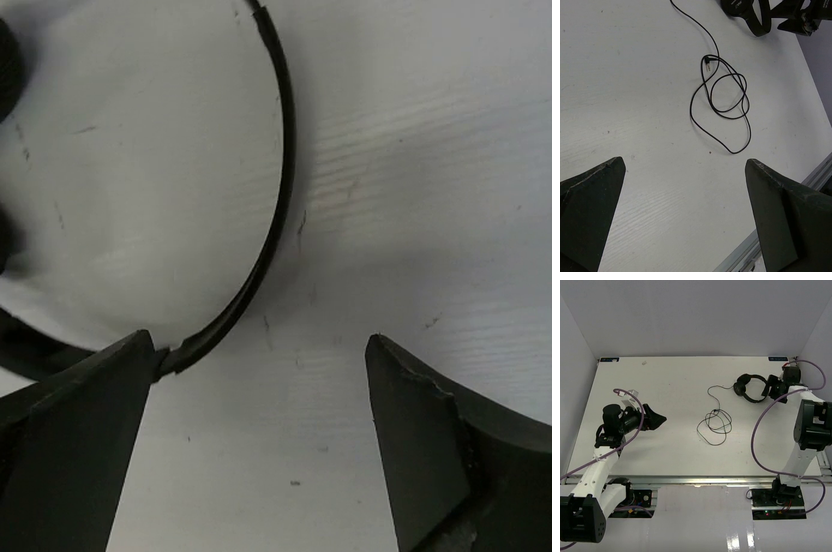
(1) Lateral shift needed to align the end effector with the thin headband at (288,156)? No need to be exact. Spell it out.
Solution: Right one centimetre
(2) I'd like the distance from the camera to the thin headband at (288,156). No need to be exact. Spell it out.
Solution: Seventeen centimetres
